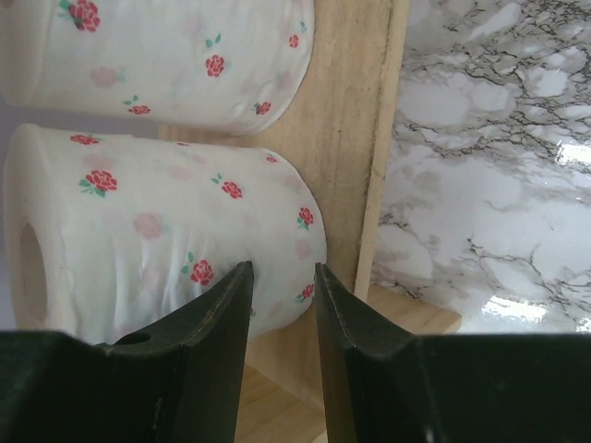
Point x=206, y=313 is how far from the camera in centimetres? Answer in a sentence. Relative to the camera, point x=206, y=313 sits at a depth of 9.2 cm.
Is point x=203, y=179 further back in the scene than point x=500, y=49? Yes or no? No
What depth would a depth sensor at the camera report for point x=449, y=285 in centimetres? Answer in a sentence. From where the picture was taken, point x=449, y=285 is about 36.1 cm away.
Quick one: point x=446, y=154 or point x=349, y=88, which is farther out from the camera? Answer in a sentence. For point x=349, y=88 versus point x=446, y=154, the deeper object is point x=446, y=154.
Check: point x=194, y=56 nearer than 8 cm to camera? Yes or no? No
